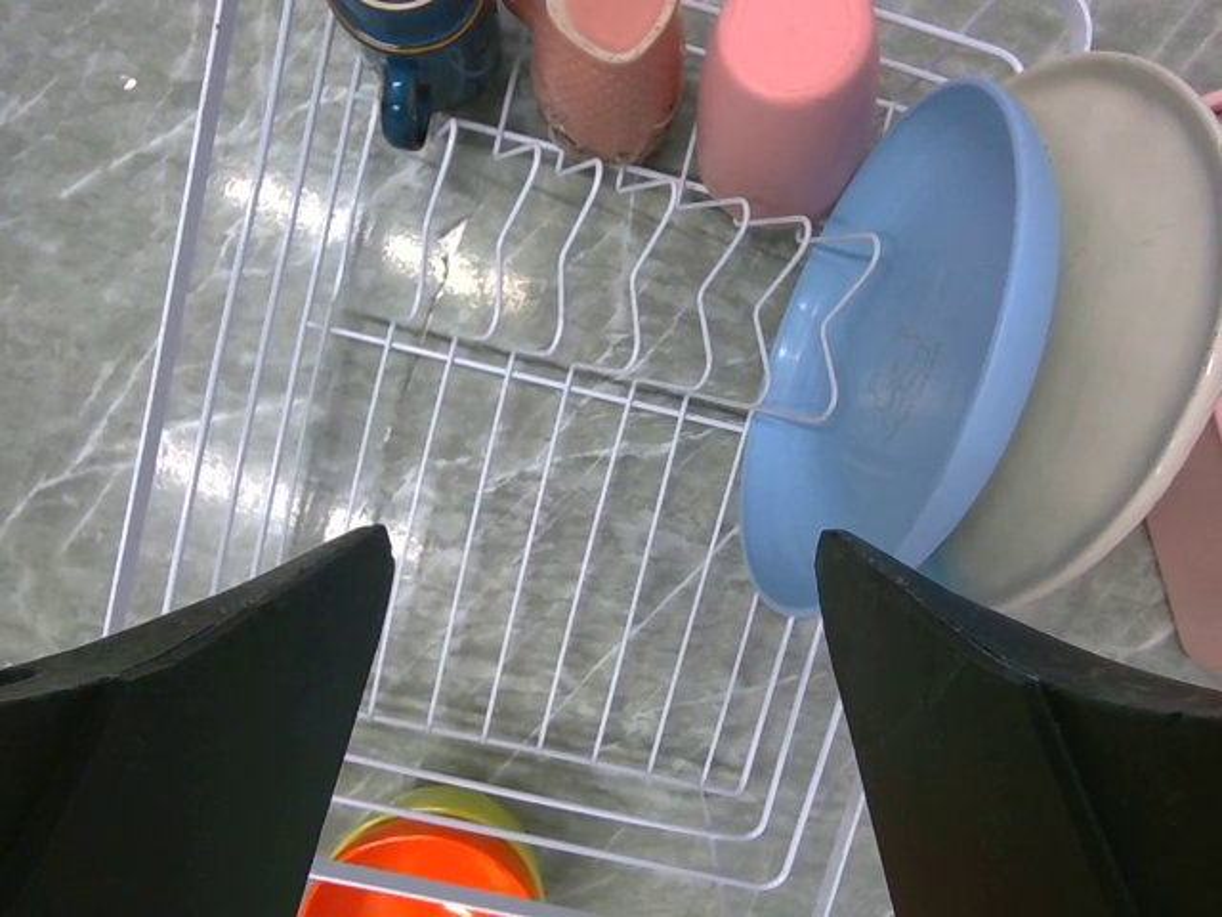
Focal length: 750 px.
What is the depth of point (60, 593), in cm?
39.9
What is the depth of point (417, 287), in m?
0.39
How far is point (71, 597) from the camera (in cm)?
40.0
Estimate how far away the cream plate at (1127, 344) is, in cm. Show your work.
Real span ~ 16.3 cm
Edges: (1052, 590), (1145, 61)
Span in pixels = sqrt((1145 - 1052)**2 + (590 - 61)**2) = 537 px
Distance = focal length * real span / span in pixels = 750 * 16.3 / 537 = 22.8 cm
